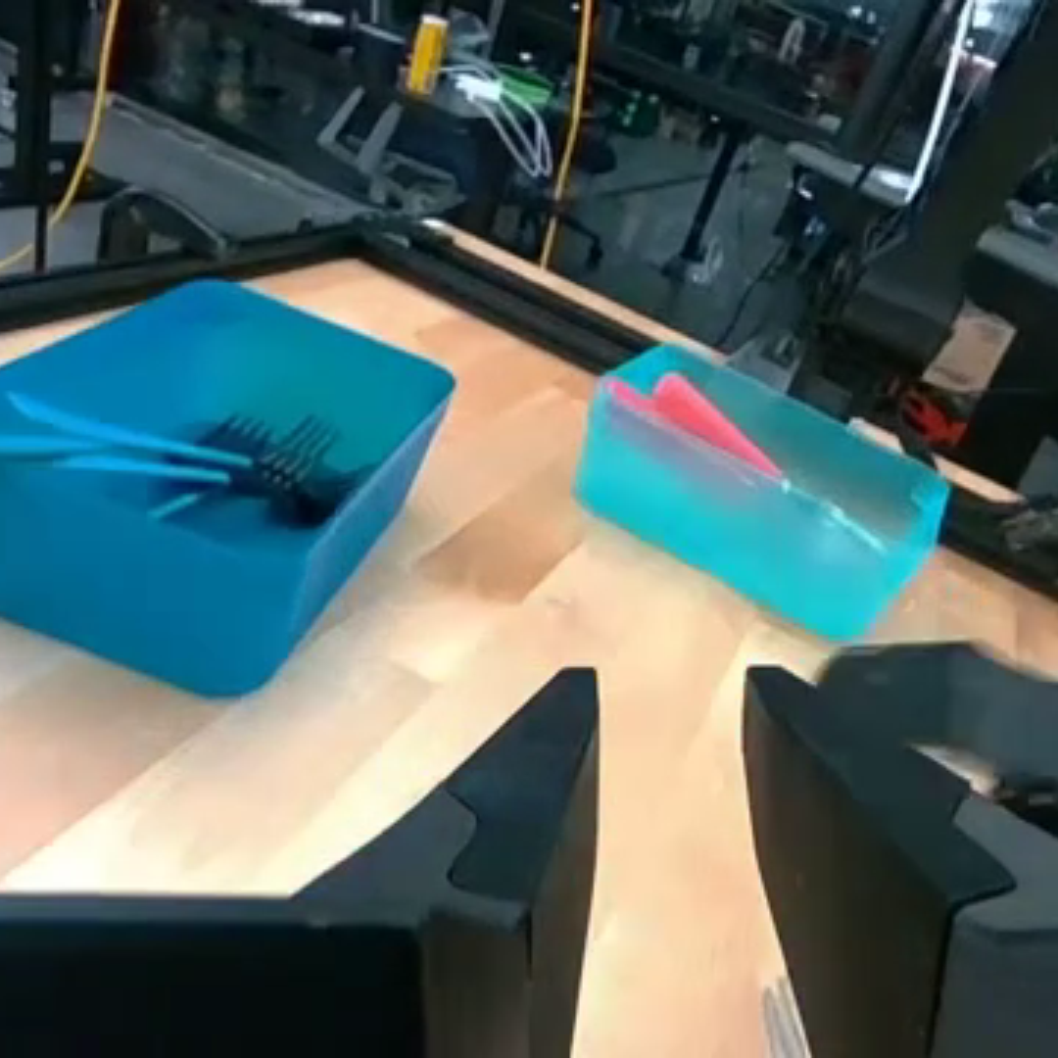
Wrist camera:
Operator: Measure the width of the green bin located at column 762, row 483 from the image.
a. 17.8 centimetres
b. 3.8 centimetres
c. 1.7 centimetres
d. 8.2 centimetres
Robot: a
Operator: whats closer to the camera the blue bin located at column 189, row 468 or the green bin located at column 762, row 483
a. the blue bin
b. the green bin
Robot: a
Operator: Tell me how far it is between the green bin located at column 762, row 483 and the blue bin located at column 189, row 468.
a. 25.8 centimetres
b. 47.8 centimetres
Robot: a
